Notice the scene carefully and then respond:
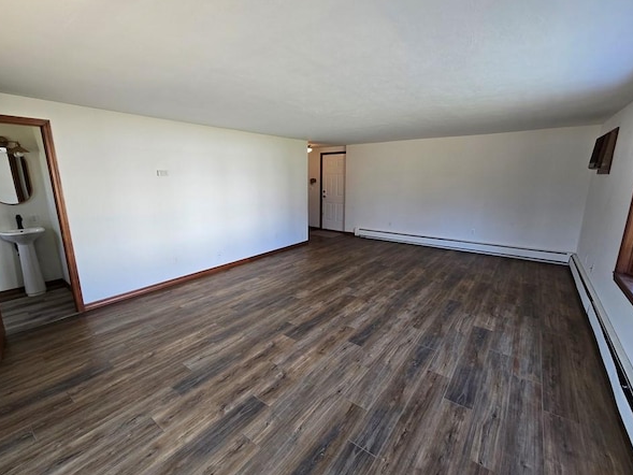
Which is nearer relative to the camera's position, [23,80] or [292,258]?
[23,80]

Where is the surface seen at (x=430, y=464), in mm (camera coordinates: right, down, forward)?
(619, 1240, 1562)

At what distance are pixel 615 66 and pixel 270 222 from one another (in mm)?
4752

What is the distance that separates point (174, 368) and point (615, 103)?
5.03 meters

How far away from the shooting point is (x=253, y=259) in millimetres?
5282

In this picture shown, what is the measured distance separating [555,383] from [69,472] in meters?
3.19

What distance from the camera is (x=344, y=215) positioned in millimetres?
7595

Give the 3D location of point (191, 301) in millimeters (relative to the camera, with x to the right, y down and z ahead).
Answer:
(-1569, 803, 3545)

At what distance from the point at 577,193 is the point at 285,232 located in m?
5.14

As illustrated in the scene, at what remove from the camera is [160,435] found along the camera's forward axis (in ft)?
5.62

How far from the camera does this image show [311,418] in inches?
72.6

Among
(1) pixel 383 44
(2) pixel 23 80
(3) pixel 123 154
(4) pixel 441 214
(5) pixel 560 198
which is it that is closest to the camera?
(1) pixel 383 44

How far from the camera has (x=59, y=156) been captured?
9.54 feet

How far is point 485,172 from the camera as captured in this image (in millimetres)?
5475

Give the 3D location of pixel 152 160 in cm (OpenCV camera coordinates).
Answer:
(-213, -99, 365)

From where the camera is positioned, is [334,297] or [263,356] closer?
[263,356]

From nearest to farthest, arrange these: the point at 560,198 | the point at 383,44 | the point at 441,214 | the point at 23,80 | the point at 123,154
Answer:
the point at 383,44
the point at 23,80
the point at 123,154
the point at 560,198
the point at 441,214

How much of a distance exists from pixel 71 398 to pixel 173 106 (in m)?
2.76

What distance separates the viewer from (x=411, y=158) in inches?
246

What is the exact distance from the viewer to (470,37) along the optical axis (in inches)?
62.5

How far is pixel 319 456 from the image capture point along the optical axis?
5.24 feet

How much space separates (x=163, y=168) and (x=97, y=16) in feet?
8.67

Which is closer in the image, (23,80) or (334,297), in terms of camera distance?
(23,80)
